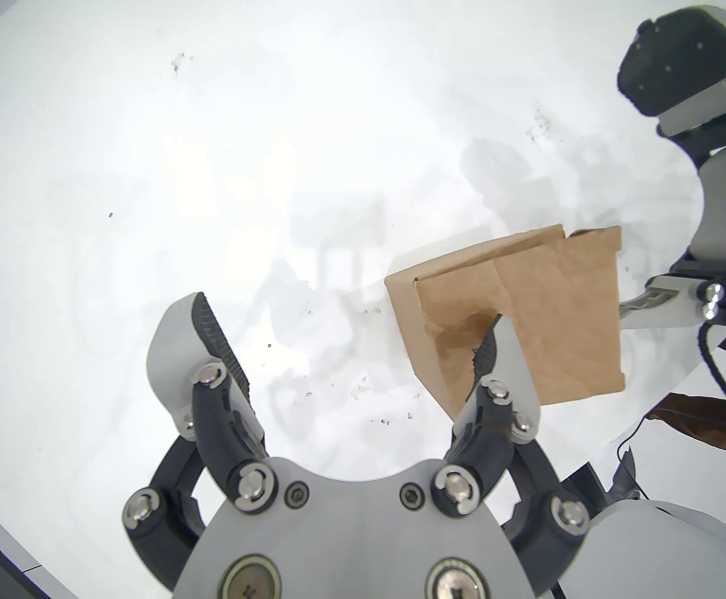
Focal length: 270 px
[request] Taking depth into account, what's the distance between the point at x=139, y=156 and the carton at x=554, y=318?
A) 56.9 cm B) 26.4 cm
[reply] B
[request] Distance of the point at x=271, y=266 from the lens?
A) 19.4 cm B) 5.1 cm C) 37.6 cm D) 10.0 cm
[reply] A
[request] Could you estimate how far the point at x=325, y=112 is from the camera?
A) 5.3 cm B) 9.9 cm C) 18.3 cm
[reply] C
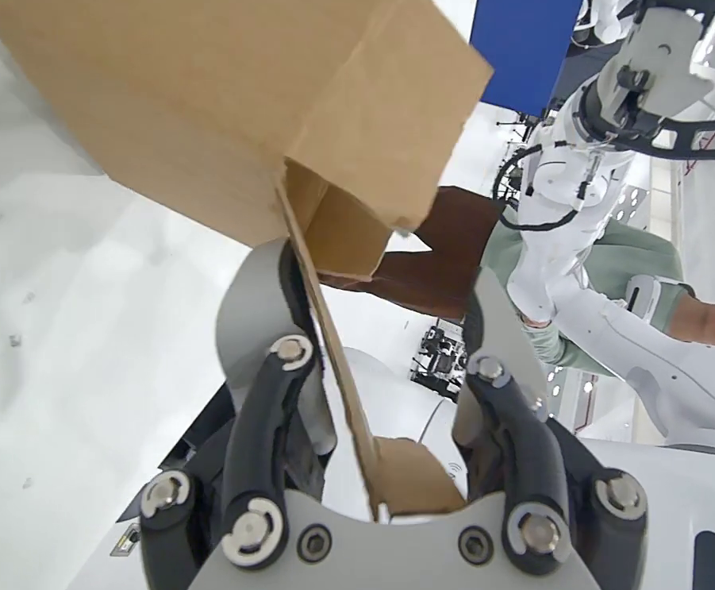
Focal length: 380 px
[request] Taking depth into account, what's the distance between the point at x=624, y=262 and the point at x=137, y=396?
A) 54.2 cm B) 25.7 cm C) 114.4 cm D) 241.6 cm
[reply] C
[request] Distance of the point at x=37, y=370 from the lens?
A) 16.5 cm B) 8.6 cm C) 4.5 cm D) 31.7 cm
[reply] A
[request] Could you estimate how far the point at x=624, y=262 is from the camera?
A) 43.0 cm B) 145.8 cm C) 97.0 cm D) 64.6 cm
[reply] C
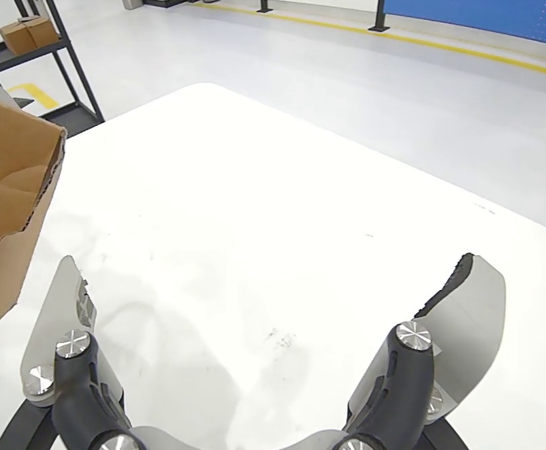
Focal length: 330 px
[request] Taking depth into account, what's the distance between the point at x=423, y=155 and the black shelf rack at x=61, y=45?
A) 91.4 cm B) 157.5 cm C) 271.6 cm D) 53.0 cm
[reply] B
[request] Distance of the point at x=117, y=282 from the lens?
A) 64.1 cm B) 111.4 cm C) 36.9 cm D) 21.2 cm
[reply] C
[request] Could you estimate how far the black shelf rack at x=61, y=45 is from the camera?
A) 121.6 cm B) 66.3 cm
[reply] A
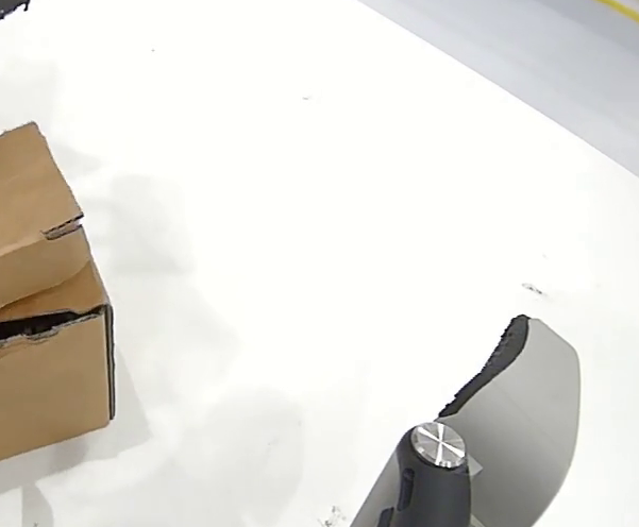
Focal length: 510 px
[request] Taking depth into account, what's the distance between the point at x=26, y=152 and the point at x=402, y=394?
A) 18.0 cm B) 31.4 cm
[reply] A
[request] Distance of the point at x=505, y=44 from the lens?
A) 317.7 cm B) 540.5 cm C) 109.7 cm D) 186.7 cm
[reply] D
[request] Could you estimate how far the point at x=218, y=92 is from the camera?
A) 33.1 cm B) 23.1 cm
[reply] A
